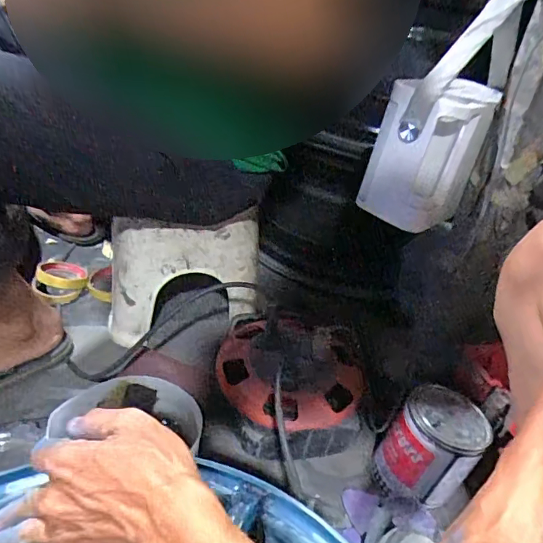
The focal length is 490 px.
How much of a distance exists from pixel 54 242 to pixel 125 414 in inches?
27.33

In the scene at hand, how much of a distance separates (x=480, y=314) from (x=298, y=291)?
0.374 metres

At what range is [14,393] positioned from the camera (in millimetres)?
644

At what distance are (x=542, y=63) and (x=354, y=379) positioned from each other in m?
0.444

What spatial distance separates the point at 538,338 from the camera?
0.425 metres

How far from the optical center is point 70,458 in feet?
0.981

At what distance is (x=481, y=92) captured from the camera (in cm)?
61.3

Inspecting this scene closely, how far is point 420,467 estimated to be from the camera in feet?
1.939

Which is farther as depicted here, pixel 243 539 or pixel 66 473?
pixel 66 473

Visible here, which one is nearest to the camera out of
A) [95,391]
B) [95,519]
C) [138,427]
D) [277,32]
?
[95,519]

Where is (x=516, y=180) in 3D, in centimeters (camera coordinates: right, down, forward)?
(29.4, -10.9, 58.4)

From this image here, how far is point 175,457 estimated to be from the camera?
289 mm

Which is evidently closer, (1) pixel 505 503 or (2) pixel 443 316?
(1) pixel 505 503

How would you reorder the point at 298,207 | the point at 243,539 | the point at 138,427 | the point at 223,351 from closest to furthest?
the point at 243,539
the point at 138,427
the point at 223,351
the point at 298,207

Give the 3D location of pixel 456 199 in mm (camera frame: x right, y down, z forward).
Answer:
(241, -94, 635)

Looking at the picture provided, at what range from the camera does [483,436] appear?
578 millimetres

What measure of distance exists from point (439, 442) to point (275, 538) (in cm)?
27.2

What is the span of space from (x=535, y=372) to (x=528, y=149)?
0.276 meters

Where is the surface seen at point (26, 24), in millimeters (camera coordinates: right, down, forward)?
(-394, -397, 786)

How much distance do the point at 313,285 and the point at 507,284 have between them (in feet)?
1.706

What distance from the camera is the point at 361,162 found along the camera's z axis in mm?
814

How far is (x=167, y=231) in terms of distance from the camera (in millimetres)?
681
